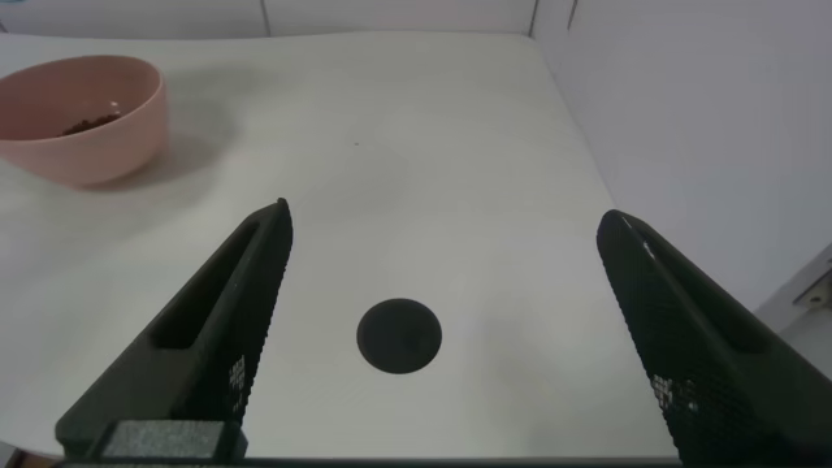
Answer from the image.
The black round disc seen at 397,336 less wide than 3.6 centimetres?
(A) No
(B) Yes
(A)
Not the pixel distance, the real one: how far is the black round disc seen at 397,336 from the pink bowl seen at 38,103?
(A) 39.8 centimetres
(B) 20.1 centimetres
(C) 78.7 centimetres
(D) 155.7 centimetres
(A)
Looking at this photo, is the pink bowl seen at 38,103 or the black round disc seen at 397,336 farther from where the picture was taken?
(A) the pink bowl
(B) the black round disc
(A)
